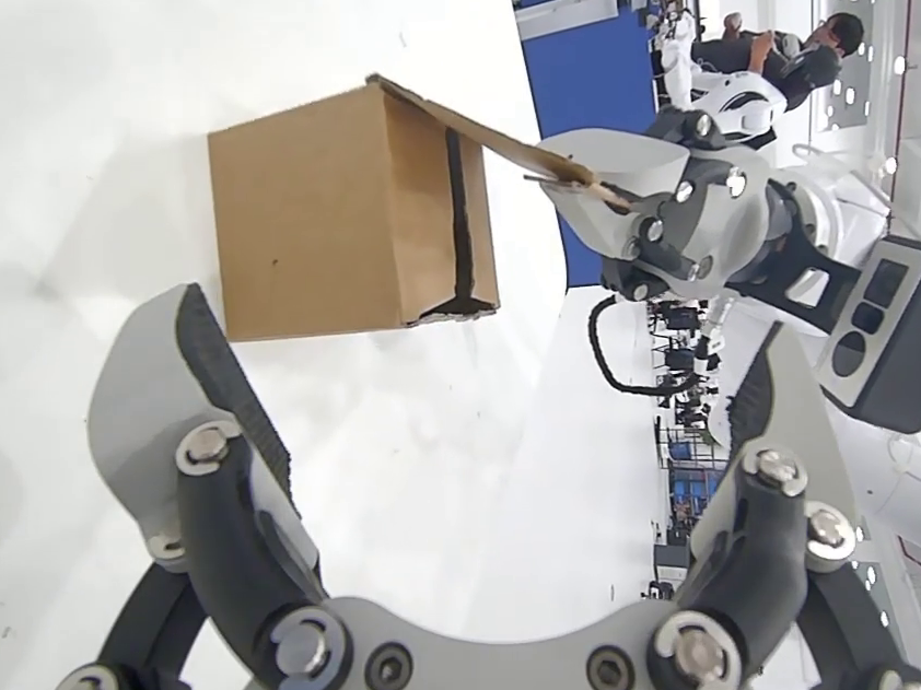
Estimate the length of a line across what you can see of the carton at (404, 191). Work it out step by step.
True span: about 8.0 cm
Endpoints: (394, 84), (417, 325)
Span in pixels = sqrt((417 - 394)^2 + (325 - 84)^2) = 242 px
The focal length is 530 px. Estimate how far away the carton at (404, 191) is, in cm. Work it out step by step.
Depth = focal length * true span / span in pixels = 530 * 8.0 / 242 = 17.5 cm
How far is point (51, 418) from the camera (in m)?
0.140
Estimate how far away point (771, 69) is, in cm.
218.8
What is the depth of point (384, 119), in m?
0.168
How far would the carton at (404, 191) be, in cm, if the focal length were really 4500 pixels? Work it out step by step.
Depth = focal length * true span / span in pixels = 4500 * 8.0 / 242 = 148.8 cm
